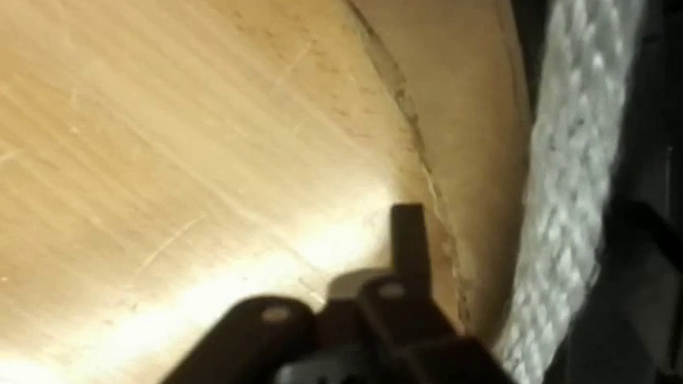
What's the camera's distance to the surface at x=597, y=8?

around 131mm

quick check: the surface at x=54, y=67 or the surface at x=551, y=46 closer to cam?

the surface at x=551, y=46

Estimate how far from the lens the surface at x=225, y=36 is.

around 206mm

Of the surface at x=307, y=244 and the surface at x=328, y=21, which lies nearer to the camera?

the surface at x=328, y=21

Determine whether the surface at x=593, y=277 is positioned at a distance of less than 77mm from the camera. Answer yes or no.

no

